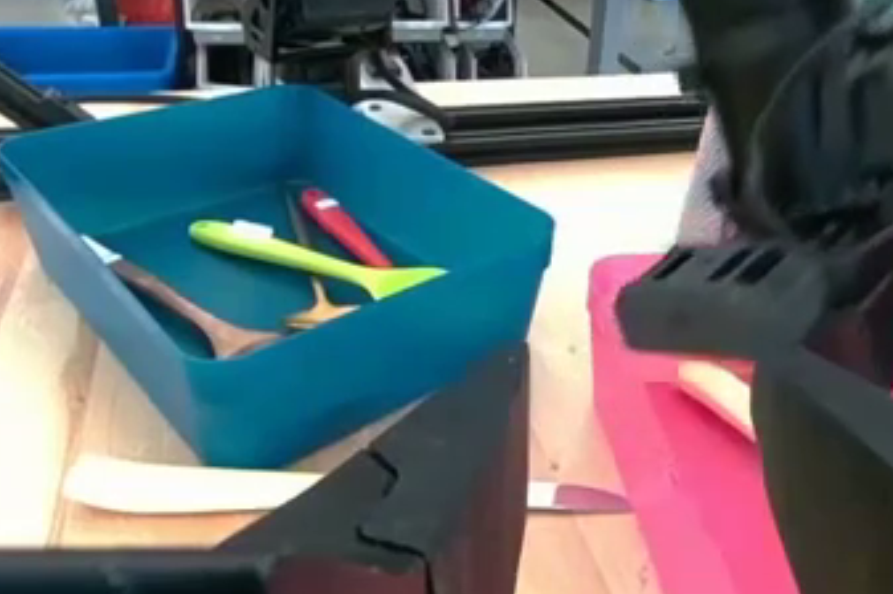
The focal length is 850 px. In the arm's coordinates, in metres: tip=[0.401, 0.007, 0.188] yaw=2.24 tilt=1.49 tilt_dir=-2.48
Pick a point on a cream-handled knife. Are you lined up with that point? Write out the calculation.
Cream-handled knife: pixel (112, 483)
Spot straight below the gripper: below the picture
Offset right in the picture ≈ -0.176 m
Offset up in the picture ≈ 0.165 m
Picture right, in the arm's axes = (cos(yaw), sin(yaw)) = (cos(2.24), sin(2.24)) = (-0.620, 0.784)
Picture up, in the arm's axes = (-sin(yaw), cos(yaw)) = (-0.784, -0.620)
Move = offset right * picture right + offset up * picture up = -0.176 * (-0.620, 0.784) + 0.165 * (-0.784, -0.620) = (-0.020, -0.240) m
Goal = tip + move = (0.401, 0.007) + (-0.020, -0.240) = (0.381, -0.233) m
Distance to move = sqrt((-0.020)^2 + (-0.240)^2) = 0.241 m
Lined up (within 0.02 m)? 0.241 >= 0.02, so no
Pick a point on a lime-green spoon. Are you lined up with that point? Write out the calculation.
Lime-green spoon: pixel (229, 237)
Spot straight below the gripper: below the picture
Offset right in the picture ≈ -0.186 m
Offset up in the picture ≈ 0.336 m
Picture right, in the arm's axes = (cos(yaw), sin(yaw)) = (cos(2.24), sin(2.24)) = (-0.620, 0.784)
Picture up, in the arm's axes = (-sin(yaw), cos(yaw)) = (-0.784, -0.620)
Move = offset right * picture right + offset up * picture up = -0.186 * (-0.620, 0.784) + 0.336 * (-0.784, -0.620) = (-0.148, -0.354) m
Goal = tip + move = (0.401, 0.007) + (-0.148, -0.354) = (0.253, -0.347) m
Distance to move = sqrt((-0.148)^2 + (-0.354)^2) = 0.384 m
Lined up (within 0.02 m)? 0.384 >= 0.02, so no
